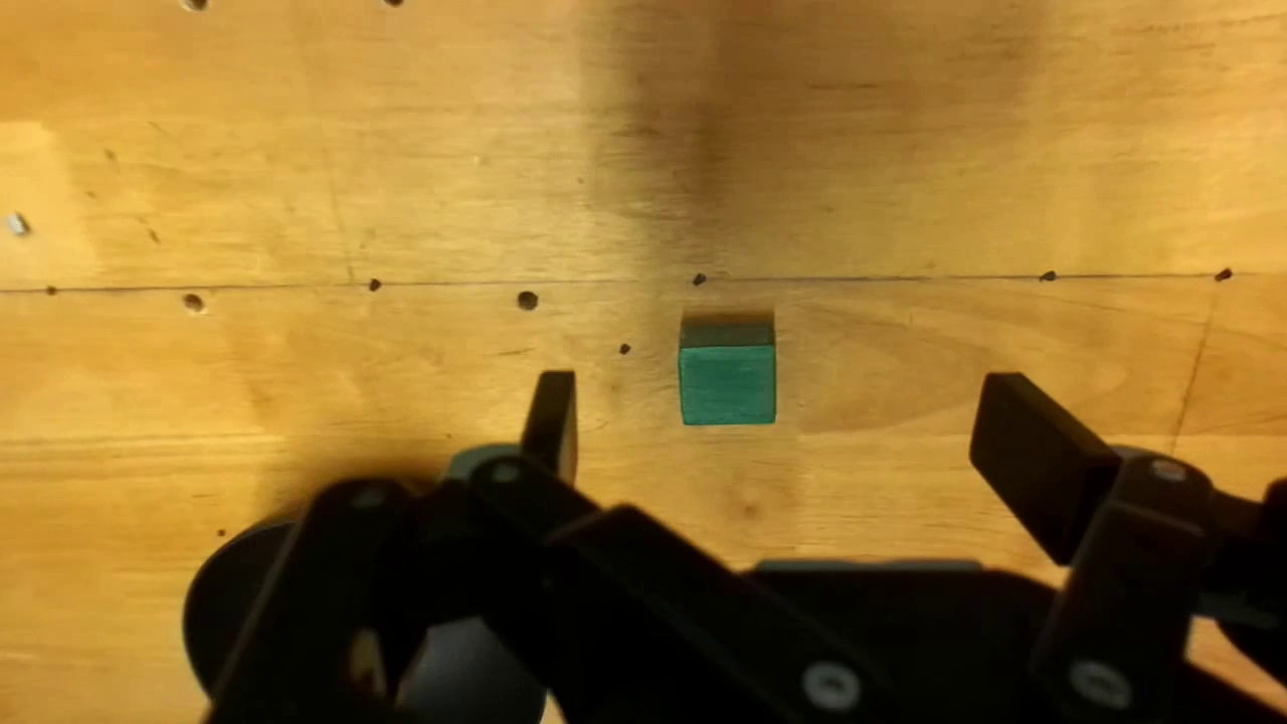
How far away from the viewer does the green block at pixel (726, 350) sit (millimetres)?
323mm
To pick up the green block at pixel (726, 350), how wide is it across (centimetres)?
4.2cm
